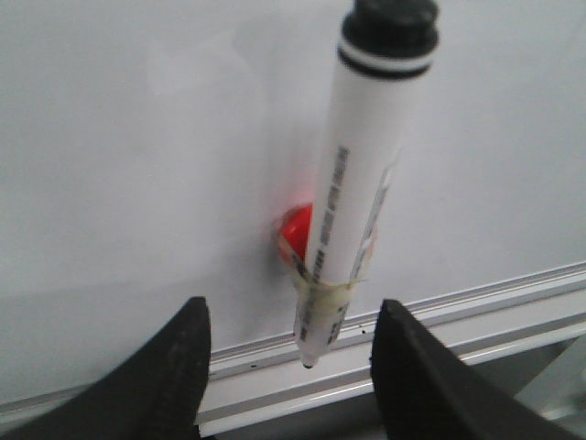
depth from camera for the spot at pixel (352, 182)
(in millimetres) Reply in plain English.
Answer:
Maybe 89 mm.
depth from camera for the spot at pixel (178, 214)
(in millimetres) Reply in plain English.
Answer:
Maybe 123 mm.
depth from camera for the spot at pixel (510, 290)
(in millimetres) Reply in plain English.
Answer:
Maybe 213 mm.
depth from camera for the spot at pixel (361, 327)
(in millimetres) Reply in plain English.
Answer:
Maybe 203 mm.
depth from camera for the spot at pixel (411, 326)
(in millimetres) Reply in plain English.
Answer:
Maybe 97 mm.
depth from camera for the spot at pixel (474, 267)
(in millimetres) Reply in plain English.
Answer:
Maybe 190 mm.
What is the distance between the camera and the spot at pixel (155, 186) in millimetres? Reply in plain English.
Answer:
Looks like 113 mm.
